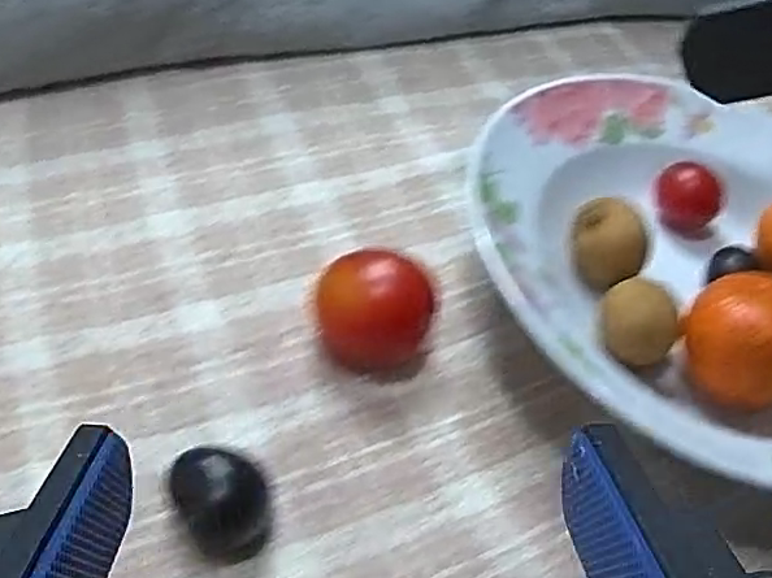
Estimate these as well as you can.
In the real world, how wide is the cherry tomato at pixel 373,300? roughly 1.2 in
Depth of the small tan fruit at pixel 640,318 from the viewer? roughly 8.1 in
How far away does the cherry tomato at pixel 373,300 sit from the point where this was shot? roughly 7.9 in
